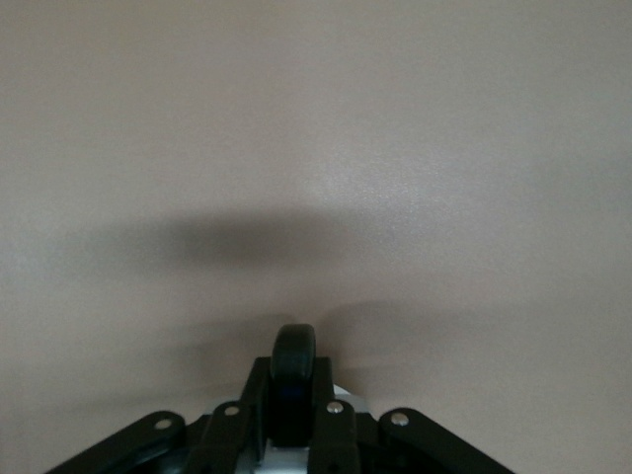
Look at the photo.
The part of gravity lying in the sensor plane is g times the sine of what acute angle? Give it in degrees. ~3 degrees.
